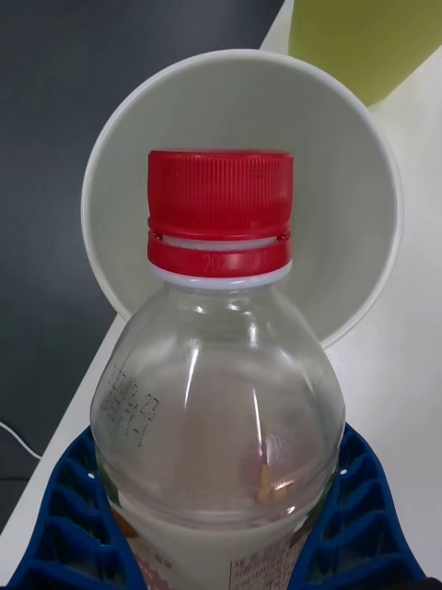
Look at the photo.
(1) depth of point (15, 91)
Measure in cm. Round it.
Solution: It's 123 cm away.
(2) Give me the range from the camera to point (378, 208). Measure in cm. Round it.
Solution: 25 cm, roughly.
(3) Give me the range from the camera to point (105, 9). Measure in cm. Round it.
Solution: Roughly 121 cm.
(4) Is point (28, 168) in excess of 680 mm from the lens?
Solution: yep
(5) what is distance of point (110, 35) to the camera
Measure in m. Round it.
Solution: Somewhere near 1.20 m.
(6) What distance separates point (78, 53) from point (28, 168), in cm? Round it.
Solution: Around 42 cm, point to point.
